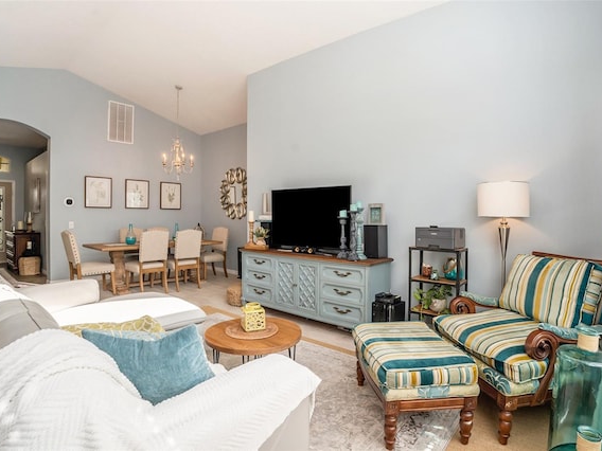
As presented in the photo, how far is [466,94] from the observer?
314cm

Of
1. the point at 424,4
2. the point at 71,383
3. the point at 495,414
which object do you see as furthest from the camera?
the point at 424,4

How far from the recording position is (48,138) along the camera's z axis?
5684 millimetres

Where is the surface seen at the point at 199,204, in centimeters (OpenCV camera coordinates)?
(-225, -46, 763)

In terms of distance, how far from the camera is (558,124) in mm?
2688

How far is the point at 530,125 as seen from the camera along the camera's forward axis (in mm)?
2814

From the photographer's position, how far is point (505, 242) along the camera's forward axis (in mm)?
2873

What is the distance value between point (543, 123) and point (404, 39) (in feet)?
5.30

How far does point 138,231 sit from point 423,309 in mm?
5352

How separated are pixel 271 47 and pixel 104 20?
6.84 feet

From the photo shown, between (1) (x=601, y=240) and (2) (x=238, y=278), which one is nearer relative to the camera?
(1) (x=601, y=240)

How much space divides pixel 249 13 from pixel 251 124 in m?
1.56

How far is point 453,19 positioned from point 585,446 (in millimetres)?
3402

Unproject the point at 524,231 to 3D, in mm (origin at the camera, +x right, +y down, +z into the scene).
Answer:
(1893, 49, 2861)

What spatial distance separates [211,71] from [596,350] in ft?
17.3

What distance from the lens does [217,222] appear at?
7201 millimetres

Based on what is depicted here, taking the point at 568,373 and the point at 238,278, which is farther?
the point at 238,278

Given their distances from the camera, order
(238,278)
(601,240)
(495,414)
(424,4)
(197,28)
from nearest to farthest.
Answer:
(495,414)
(601,240)
(424,4)
(197,28)
(238,278)

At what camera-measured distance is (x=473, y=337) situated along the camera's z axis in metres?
2.09

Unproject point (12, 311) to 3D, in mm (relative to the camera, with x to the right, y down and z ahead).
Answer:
(-1002, 300, 1200)

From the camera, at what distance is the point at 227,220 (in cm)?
695

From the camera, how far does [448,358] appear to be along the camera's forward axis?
1844 millimetres

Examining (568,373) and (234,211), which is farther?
(234,211)
